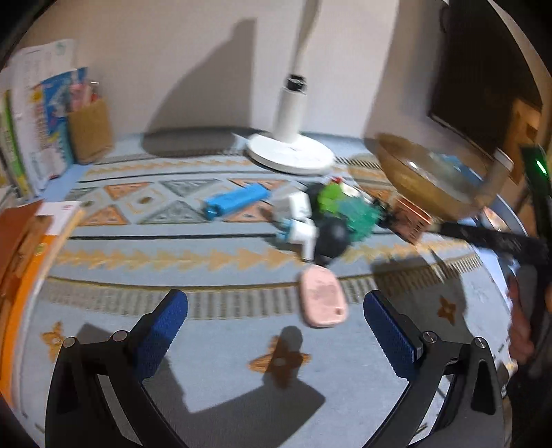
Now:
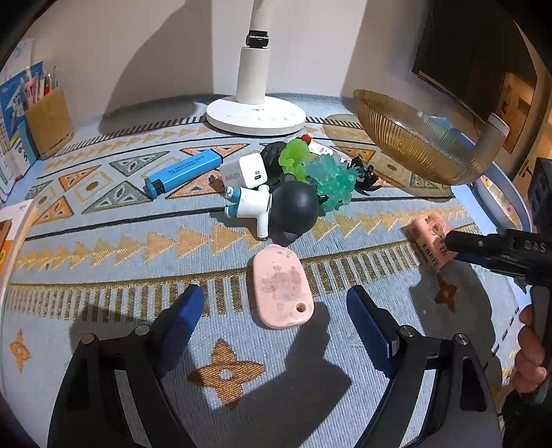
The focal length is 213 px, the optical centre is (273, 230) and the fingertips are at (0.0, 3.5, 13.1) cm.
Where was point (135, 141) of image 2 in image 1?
[184, 165]
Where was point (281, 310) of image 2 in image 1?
[324, 313]
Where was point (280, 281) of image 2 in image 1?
[323, 292]
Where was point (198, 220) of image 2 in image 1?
[254, 242]
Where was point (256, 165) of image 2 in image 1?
[302, 202]
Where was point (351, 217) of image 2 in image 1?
[372, 247]
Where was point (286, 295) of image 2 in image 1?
[328, 302]
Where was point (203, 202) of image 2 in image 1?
[256, 228]
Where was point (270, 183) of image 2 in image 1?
[311, 216]
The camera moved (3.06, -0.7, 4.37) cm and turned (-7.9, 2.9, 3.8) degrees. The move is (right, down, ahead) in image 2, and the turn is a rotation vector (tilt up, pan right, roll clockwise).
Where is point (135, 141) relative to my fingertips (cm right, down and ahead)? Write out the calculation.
Same point in image 1: (184, 165)
Lens distortion: too large to triangulate
Depth by eye: about 23.2 cm
Right of the camera: about -19.3 cm
Down from the camera: about -12.4 cm
From the fingertips = (right, down, depth) - fingertips = (-19.3, -12.4, 23.2) - (0.0, 3.5, 13.1) = (-19.3, -15.9, 10.1) cm
Between the fingers? no
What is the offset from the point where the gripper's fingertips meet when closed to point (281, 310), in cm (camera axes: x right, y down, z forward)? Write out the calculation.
Same point in image 1: (324, 313)
Lens distortion: too large to triangulate
Depth by eye: about 11.7 cm
Right of the camera: about 0.5 cm
Down from the camera: about 4.7 cm
From the fingertips = (right, down, depth) - fingertips = (0.5, 4.7, 11.7) - (0.0, 3.5, 13.1) = (0.5, 1.2, -1.4) cm
Between the fingers? yes
